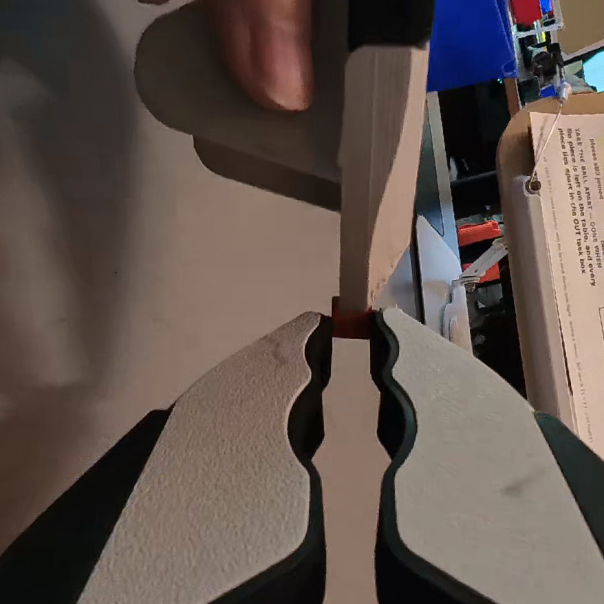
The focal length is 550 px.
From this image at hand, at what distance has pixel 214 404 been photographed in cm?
9.6

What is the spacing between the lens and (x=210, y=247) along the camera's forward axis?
0.225 meters

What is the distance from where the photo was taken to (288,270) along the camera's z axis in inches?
10.88

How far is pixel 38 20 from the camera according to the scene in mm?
176

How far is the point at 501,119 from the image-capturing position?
1883mm

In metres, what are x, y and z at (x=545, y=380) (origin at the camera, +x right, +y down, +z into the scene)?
(0.168, 0.055, 0.360)

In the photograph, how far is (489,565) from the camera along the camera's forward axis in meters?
0.065

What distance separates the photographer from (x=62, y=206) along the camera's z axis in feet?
0.551

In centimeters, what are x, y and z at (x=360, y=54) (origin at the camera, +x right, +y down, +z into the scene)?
(1.2, -4.4, 10.6)

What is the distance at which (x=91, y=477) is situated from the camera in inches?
3.27

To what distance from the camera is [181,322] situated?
201 mm
